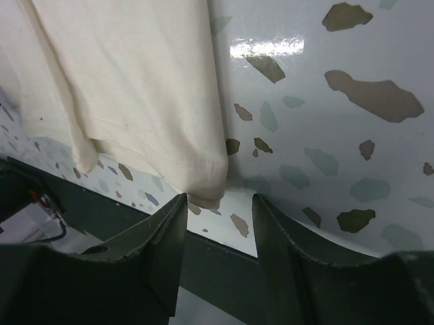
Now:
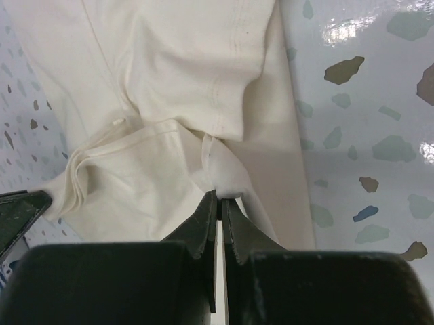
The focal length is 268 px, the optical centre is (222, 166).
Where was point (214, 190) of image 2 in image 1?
moved
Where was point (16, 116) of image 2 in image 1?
out of view
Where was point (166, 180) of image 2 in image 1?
out of view
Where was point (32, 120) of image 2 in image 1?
out of view
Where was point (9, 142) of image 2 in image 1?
out of view
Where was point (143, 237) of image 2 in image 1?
out of view
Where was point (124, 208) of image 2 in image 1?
out of view
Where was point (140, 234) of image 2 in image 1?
out of view
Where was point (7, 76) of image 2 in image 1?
out of view
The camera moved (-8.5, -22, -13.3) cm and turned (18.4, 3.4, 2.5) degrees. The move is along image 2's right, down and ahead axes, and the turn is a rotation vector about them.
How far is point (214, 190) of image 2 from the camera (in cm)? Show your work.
In image 1: it moved, so can't triangulate
Depth: about 14.6 cm
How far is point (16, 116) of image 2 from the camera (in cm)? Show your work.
In image 1: out of view, so can't triangulate
Depth: about 31.6 cm
